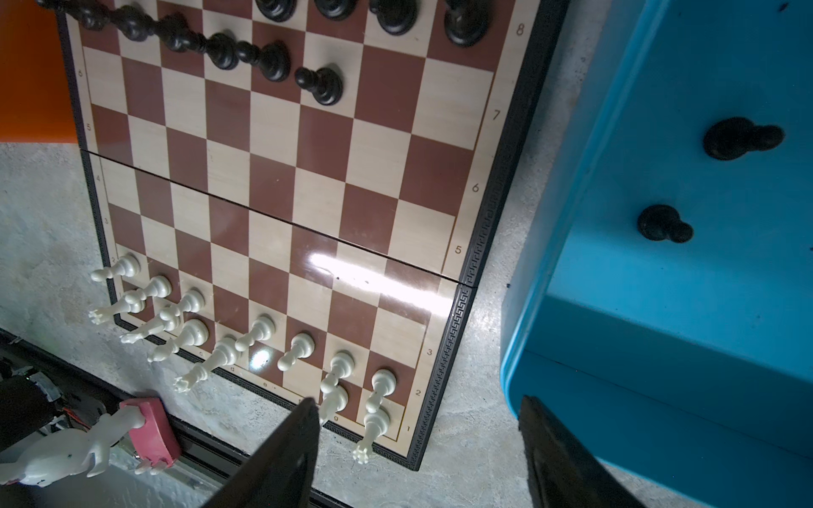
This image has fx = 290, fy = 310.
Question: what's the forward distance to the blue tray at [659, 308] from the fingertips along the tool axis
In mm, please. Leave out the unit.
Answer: 54

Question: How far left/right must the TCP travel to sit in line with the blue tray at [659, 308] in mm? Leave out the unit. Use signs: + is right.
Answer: +124

